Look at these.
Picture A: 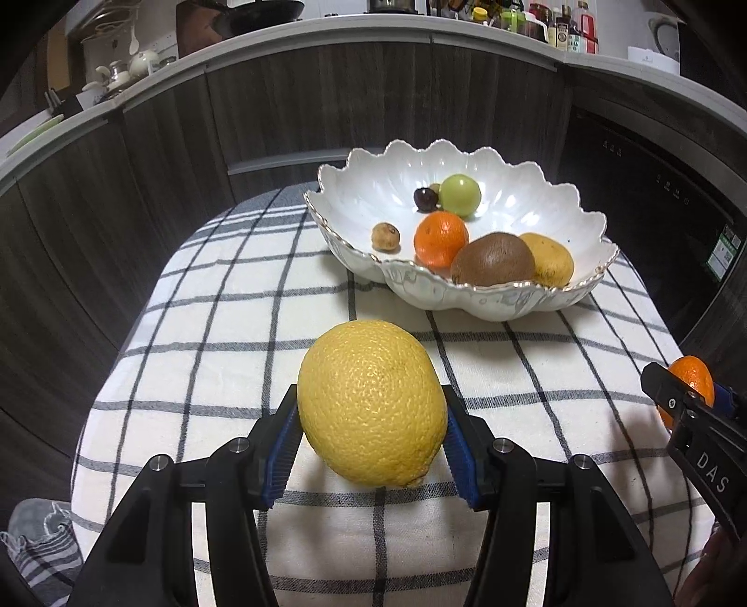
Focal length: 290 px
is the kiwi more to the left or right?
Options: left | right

right

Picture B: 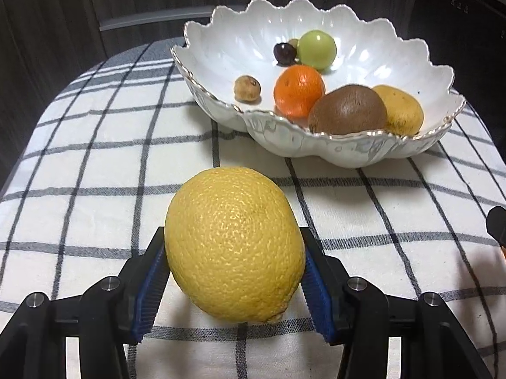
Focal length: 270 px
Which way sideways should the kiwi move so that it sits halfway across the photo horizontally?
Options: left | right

left

